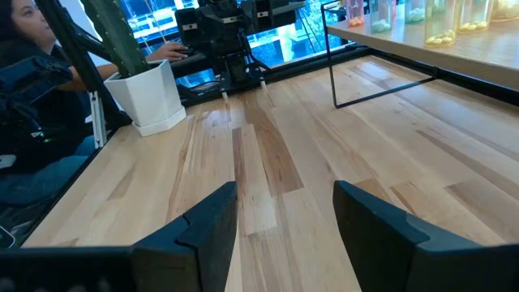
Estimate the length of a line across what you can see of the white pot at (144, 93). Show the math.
Real span ~ 13.4 cm
Opposite edges: (138, 75), (156, 132)
Apparent span = sqrt((156 - 138)**2 + (132 - 75)**2) = 60 px
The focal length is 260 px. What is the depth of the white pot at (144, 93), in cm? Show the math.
Depth = focal length * real span / apparent span = 260 * 13.4 / 60 = 58.1 cm
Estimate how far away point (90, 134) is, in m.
0.723
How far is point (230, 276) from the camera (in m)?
0.249
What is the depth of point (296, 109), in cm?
53.3
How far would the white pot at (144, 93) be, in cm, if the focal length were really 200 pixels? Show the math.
Depth = focal length * real span / apparent span = 200 * 13.4 / 60 = 44.7 cm
